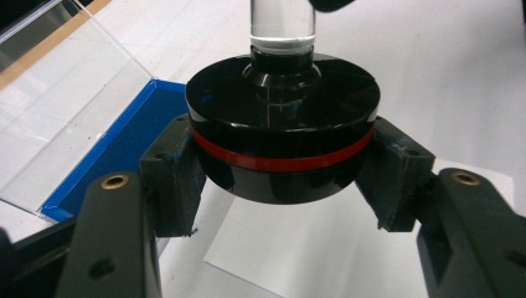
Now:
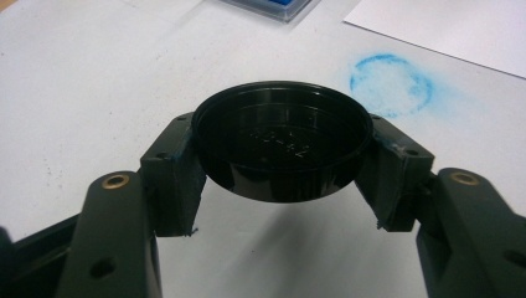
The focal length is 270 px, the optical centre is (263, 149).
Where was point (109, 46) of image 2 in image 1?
out of view
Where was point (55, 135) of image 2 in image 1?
out of view
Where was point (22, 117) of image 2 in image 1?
out of view
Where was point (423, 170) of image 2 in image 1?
on the gripper
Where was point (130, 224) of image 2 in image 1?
on the gripper
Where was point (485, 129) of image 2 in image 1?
out of view
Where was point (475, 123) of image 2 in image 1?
out of view
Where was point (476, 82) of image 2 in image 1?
out of view
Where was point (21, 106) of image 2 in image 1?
out of view
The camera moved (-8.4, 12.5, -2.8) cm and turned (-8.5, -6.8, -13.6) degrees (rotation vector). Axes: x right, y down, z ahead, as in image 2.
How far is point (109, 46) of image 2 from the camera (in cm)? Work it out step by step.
In image 1: out of view, so can't triangulate
Depth ≈ 23.1 cm
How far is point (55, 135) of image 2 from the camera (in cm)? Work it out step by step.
In image 1: out of view, so can't triangulate
Depth ≈ 18.9 cm
